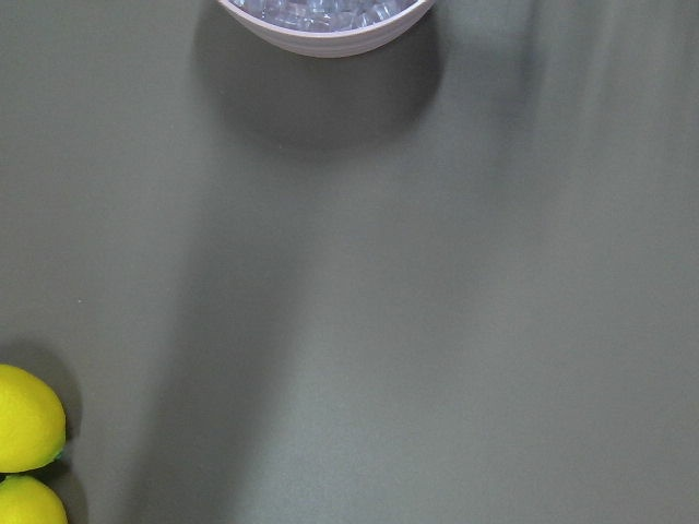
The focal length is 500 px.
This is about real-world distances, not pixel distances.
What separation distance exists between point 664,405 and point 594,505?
9.3 cm

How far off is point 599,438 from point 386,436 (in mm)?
162

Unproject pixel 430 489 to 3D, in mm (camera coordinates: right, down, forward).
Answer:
(61, 175, 384)

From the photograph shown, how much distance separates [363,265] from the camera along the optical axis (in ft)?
1.307

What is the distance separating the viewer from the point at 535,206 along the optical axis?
39.7cm

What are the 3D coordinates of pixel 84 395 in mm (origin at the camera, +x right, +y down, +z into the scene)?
(-210, 107, 398)

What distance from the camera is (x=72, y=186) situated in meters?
0.410

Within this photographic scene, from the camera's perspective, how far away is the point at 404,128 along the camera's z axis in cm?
40.5

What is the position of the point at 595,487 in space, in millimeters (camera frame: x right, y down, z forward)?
(185, 172, 380)

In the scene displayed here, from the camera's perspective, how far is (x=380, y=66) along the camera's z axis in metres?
0.410

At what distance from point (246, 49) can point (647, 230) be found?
13.82 inches

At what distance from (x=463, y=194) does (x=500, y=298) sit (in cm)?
8.6

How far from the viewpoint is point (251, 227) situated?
15.88 inches

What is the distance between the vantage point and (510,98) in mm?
404

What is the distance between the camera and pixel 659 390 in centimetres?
38.4

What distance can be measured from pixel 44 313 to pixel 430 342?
0.308m

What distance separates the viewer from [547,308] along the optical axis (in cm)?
39.1

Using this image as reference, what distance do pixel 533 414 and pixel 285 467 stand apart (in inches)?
7.65
